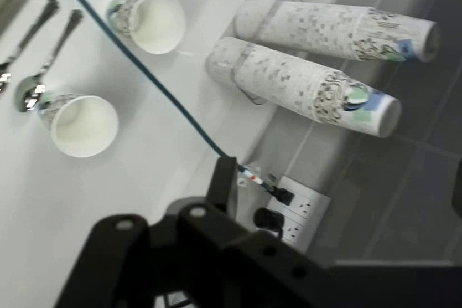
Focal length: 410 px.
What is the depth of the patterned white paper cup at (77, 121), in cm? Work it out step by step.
Actual span ≈ 8.5 cm
Edges: (73, 156), (82, 94)
Apparent span = √((82 − 73)² + (156 − 94)²) = 63 px
Distance from the camera = focal length × actual span / apparent span = 410 × 8.5 / 63 = 55.3 cm
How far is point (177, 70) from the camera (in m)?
0.77
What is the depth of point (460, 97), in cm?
65.4
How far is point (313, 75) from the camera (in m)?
0.64
